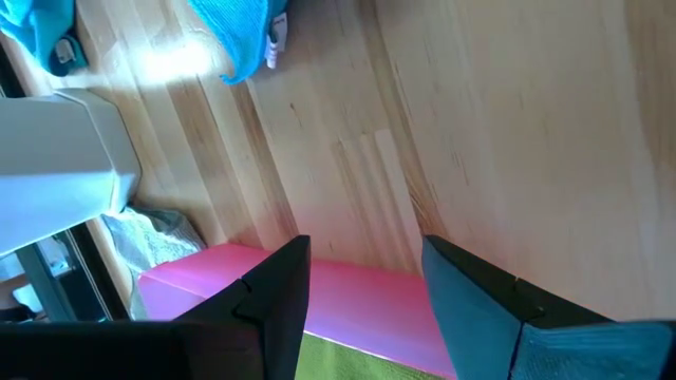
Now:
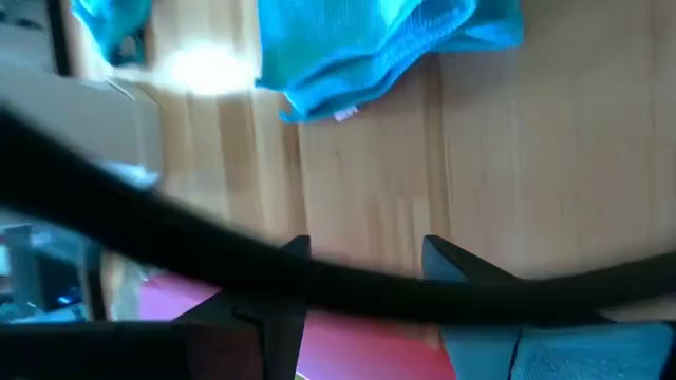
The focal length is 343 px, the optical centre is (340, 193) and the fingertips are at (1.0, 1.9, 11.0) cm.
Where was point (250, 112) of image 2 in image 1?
[200, 89]
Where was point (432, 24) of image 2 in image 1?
out of view
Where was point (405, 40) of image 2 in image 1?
out of view
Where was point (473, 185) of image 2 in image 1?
[429, 101]
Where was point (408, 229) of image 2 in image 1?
[378, 166]
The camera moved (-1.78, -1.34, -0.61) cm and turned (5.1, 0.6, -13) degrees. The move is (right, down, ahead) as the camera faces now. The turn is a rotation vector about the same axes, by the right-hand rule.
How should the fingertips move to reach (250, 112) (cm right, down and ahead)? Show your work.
Match in image 1: (200, 89)
Lens distortion: small
Without the rotation = (200, 89) rotated by (-5.1, -0.6, 13) degrees = (223, 93)
Disparity in x = 223 - 250 = -27 px
Pixels from centre = 223 - 340 = -117 px
Depth = (focal length * move right - pixels from centre * move ahead) / disparity = (343 * (-1.78) - (-117) * (-0.61)) / (-27) = (-610.54 - 71.37) / (-27) = -681.91 / (-27) = 25.3 cm
Right of the camera = (x - centre x) * depth / focal length = (250 - 340) * 25.3 / 343 = -6.6 cm
Down from the camera = (y - centre y) * depth / focal length = (112 - 193) * 25.3 / 343 = -6.0 cm
From the fingertips = (right, down, depth) - fingertips = (-6.6, -6.0, 25.3) - (1.0, 1.9, 11.0) = (-7.6, -7.9, 14.3) cm
Between the fingers? no
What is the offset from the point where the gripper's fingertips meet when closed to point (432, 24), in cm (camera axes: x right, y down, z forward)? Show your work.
Match in image 1: out of view, so can't triangulate
Depth by eye ~ 13.3 cm
Right of the camera = (x - centre x) * depth / focal length = (432 - 340) * 13.3 / 343 = 3.6 cm
Down from the camera = (y - centre y) * depth / focal length = (24 - 193) * 13.3 / 343 = -6.6 cm
From the fingertips = (right, down, depth) - fingertips = (3.6, -6.6, 13.3) - (1.0, 1.9, 11.0) = (2.6, -8.5, 2.3) cm
Between the fingers? no
